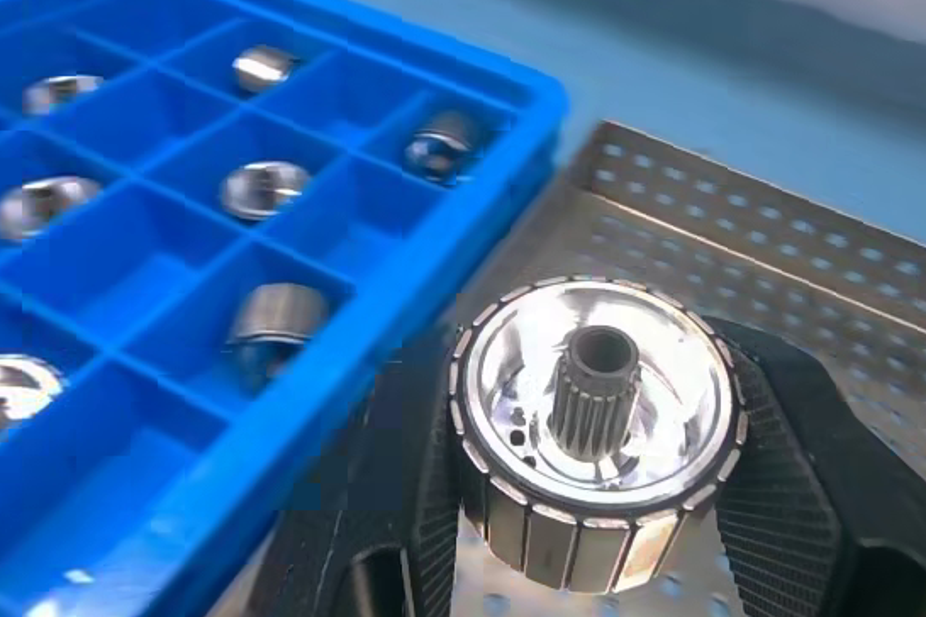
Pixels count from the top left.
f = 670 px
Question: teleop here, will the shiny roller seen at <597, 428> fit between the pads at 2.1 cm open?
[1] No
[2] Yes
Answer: [1] No

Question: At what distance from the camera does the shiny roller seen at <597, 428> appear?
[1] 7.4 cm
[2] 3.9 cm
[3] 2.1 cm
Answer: [1] 7.4 cm

